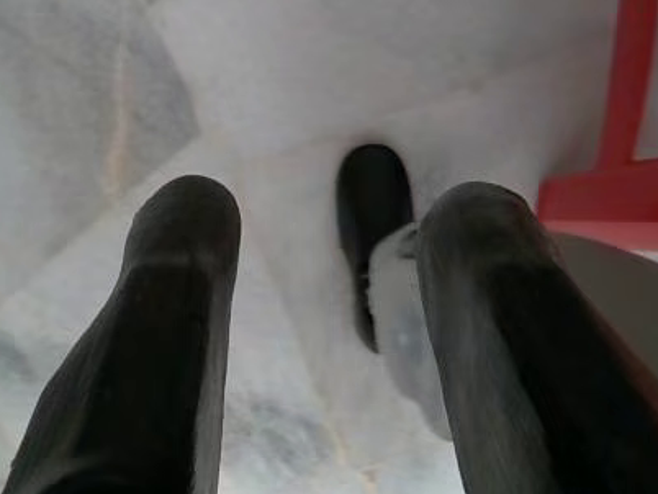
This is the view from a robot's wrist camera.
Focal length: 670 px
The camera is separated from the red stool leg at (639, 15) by 501 mm.
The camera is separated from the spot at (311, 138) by 630 mm.
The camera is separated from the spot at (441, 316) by 100 mm.
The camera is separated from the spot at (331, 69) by 621 mm.
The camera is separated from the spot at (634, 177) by 493 mm.
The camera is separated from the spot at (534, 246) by 83 mm.
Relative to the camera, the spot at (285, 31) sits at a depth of 615 mm.
